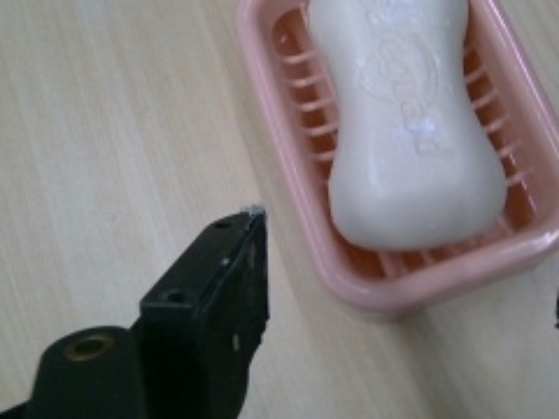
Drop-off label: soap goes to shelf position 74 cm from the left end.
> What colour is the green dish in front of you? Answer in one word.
Pink
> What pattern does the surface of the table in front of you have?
Light wood grain
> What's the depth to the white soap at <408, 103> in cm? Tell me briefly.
It's roughly 13.9 centimeters from the lens.
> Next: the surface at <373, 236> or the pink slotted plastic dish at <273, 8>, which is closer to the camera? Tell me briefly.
That would be the surface at <373, 236>.
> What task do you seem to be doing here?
You seem to be either picking the soap up from its dish or placing it there.
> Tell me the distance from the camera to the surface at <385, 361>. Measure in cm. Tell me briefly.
Somewhere near 16.8 centimeters.
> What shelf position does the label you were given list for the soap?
74 cm from the left end
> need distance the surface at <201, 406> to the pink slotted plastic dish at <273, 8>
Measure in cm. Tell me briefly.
About 13.9 centimeters apart.
